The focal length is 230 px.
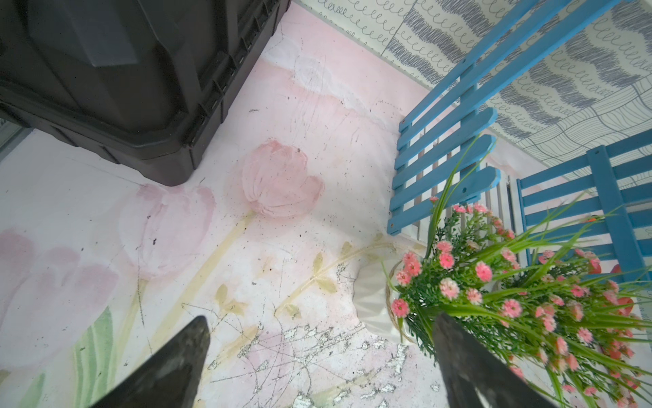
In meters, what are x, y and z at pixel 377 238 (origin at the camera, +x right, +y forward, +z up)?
(0.081, 0.334, -0.055)

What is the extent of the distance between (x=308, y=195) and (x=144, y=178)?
0.188 m

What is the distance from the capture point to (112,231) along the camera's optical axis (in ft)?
0.744

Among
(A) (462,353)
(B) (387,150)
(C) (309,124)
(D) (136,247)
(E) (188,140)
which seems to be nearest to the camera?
(A) (462,353)

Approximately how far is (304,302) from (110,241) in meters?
0.206

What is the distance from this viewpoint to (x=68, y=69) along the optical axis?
0.118 meters

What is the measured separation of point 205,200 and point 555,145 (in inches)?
30.92

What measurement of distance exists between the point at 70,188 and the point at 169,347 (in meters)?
0.257

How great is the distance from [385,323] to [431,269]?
10.0 cm

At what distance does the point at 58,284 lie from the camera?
202 mm

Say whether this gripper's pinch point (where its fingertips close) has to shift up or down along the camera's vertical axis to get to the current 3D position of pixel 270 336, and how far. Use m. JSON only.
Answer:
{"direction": "down", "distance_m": 0.089}

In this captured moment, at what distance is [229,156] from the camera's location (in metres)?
0.294

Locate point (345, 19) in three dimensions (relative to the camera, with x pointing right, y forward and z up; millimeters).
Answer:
(49, 468, 342)

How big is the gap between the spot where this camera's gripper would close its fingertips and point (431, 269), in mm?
111

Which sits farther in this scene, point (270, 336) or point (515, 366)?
point (270, 336)

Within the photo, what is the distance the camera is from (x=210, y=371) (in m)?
0.219

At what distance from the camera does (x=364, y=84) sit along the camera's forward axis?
43.0 cm

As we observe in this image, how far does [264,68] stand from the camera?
356 millimetres

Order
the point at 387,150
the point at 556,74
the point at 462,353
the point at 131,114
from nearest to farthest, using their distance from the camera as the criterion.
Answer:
the point at 462,353, the point at 131,114, the point at 387,150, the point at 556,74

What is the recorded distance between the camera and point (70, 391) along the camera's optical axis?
184 mm

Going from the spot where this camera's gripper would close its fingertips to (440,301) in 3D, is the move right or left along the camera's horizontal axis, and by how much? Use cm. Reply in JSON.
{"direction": "right", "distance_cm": 8.2}

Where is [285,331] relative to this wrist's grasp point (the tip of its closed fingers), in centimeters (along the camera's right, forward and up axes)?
(-4.0, 15.8, -8.8)

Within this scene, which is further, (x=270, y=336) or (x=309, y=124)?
(x=309, y=124)

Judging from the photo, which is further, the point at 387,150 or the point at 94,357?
the point at 387,150

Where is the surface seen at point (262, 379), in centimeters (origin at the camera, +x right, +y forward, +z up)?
(-6.0, 23.2, -17.3)

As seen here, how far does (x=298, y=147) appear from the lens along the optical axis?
33.5 cm

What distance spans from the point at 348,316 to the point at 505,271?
0.173 m
